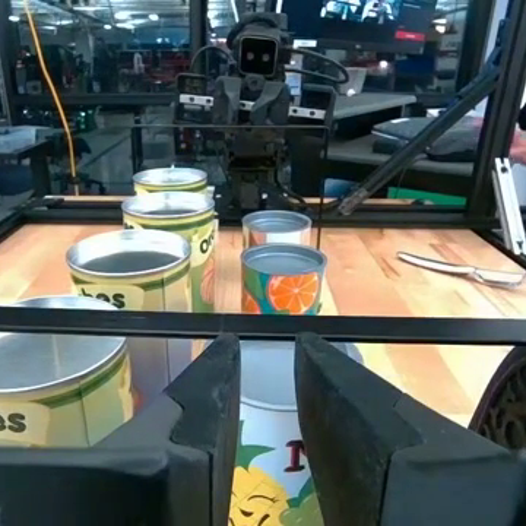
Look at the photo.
left/right distance from the fingertips to the can near (x=13, y=389)
(a) right 8 cm
(b) left 8 cm
b
Is it an upward or downward move in the gripper's image to point at the can near (x=13, y=389)?
(a) down
(b) up
a
How far forward must the end effector still travel before its fingertips come level with the can near (x=13, y=389)?
(a) 3 cm
(b) 2 cm
(c) 5 cm
a
